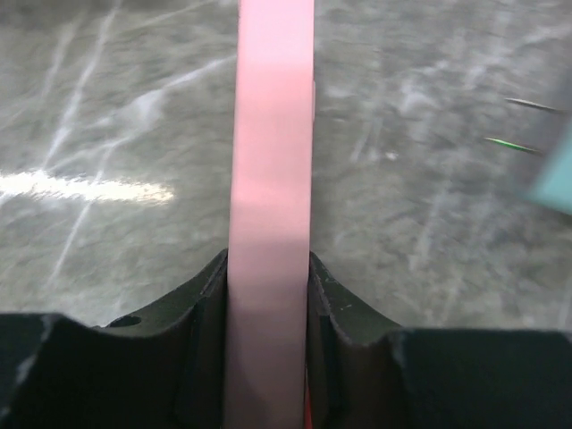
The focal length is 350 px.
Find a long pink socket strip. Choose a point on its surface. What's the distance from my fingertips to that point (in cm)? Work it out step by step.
Where the fingertips would meet: at (270, 258), depth ≈ 14.9 cm
Long pink socket strip: at (269, 243), depth ≈ 11.4 cm
Forward = object depth - fingertip depth = 11.4 - 14.9 = -3.5 cm
Right of the fingertips ≈ 0.1 cm
Down from the fingertips ≈ -0.9 cm
Distance = √(forward² + right² + down²) = √((-3.5)² + 0.1² + (-0.9)²) = 3.6 cm
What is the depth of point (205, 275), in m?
0.111
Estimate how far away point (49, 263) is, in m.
0.138
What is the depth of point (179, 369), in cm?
6.9
